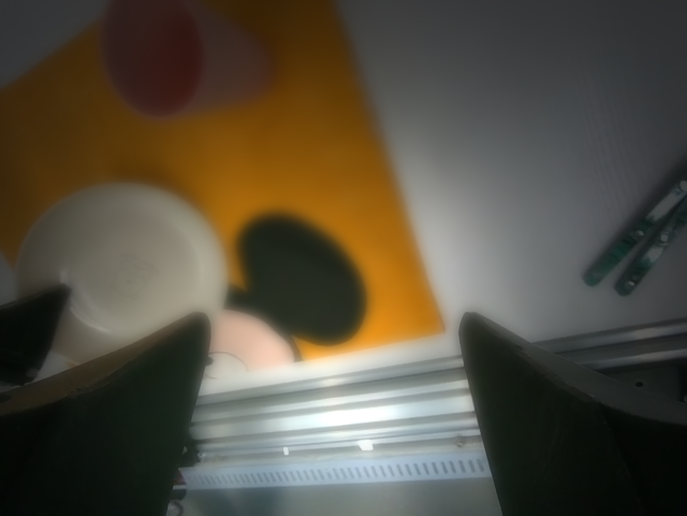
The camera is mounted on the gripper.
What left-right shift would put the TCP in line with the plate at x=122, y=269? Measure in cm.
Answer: Estimate: 25.6cm left.
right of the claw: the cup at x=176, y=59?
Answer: Nope.
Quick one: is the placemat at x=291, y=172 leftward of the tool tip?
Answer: Yep.
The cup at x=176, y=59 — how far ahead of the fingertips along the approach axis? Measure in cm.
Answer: Estimated 26.8cm.
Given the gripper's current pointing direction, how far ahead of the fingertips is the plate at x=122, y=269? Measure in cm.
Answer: Looks like 23.0cm.
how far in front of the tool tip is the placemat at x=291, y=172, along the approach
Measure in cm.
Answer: I'd say 25.5cm.
